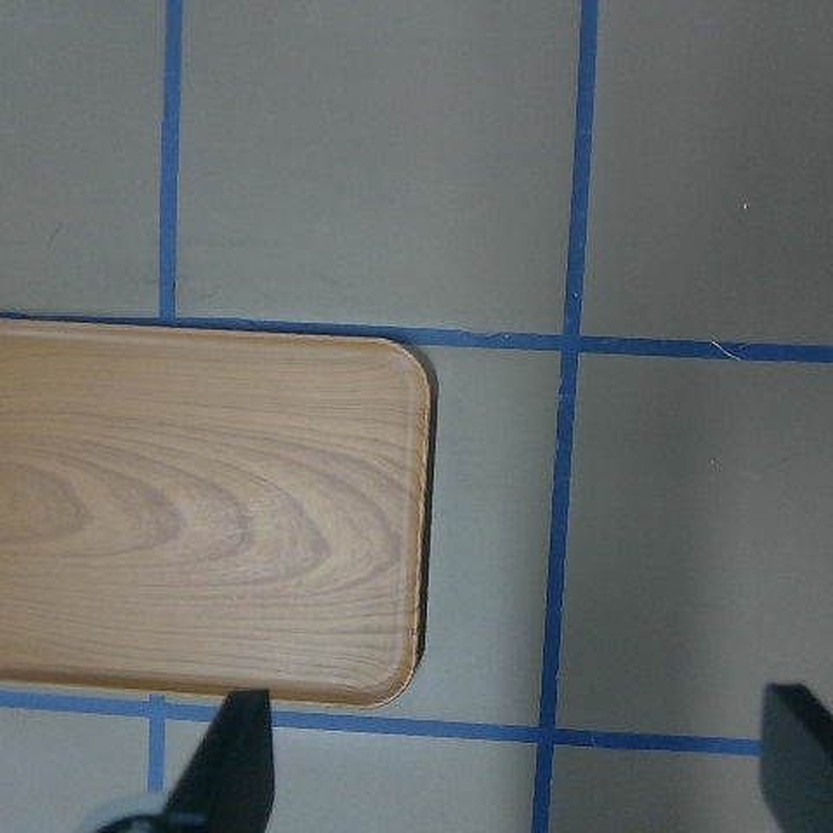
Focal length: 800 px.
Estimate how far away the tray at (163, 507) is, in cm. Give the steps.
Actual size ≈ 22.5 cm
Edges: (160, 689), (180, 328)
Size in the image = sqrt((180 - 160)^2 + (689 - 328)^2) = 362 px
Distance = focal length * actual size / size in the image = 800 * 22.5 / 362 = 49.7 cm
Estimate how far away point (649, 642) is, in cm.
49.2
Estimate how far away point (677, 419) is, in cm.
48.2
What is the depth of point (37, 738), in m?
0.51
